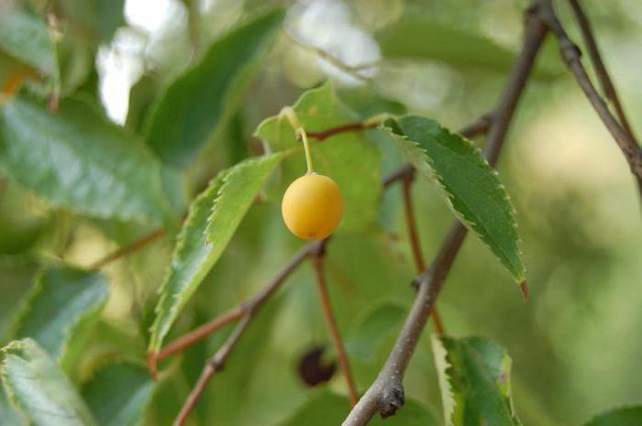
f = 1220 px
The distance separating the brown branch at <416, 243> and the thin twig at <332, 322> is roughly 0.8 inches.
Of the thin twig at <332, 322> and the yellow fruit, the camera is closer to the yellow fruit.
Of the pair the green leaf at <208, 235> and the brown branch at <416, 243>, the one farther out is the brown branch.
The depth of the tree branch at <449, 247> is 7.7 inches.
